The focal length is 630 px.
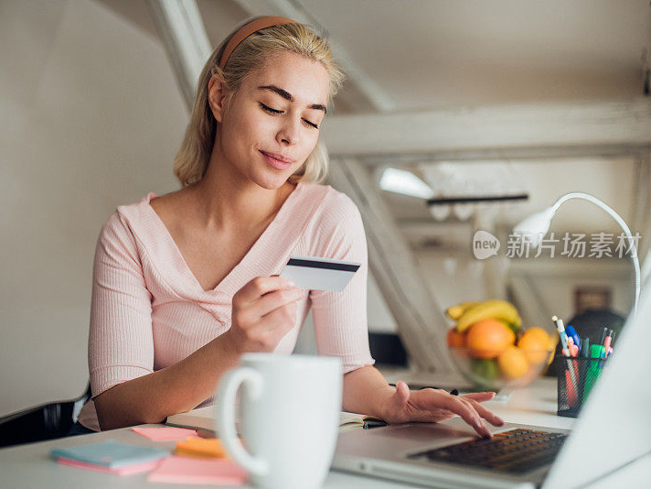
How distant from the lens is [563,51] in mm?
2818

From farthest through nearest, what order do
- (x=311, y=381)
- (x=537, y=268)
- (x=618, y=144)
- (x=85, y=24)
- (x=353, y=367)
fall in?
(x=537, y=268)
(x=85, y=24)
(x=618, y=144)
(x=353, y=367)
(x=311, y=381)

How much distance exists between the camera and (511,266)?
6.09 metres

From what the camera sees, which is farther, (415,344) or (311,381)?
(415,344)

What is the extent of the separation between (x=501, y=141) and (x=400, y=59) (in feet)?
3.70

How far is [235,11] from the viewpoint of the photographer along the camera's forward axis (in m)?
2.66

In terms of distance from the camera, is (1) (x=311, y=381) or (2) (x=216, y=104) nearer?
(1) (x=311, y=381)

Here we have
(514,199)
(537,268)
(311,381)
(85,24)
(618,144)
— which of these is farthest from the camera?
(537,268)

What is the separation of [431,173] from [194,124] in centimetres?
258

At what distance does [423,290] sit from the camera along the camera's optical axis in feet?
7.79

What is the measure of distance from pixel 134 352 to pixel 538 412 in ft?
2.48

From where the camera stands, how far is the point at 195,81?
6.57ft

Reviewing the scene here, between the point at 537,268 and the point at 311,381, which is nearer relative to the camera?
the point at 311,381

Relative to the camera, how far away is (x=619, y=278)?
6.03m

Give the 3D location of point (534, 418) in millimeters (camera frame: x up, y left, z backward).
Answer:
(-311, -374, -1144)

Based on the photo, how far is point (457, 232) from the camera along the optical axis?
6.56 m

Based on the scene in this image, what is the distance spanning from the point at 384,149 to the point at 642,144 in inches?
31.1

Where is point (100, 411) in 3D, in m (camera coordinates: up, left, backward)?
(-0.28, 0.38, -1.06)

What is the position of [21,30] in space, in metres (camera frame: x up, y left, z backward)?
(0.80, 1.14, -2.35)

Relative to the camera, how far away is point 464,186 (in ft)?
13.1

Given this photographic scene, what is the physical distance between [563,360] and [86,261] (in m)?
2.11

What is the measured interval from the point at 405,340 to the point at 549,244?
593 mm

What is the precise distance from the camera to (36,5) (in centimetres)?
241
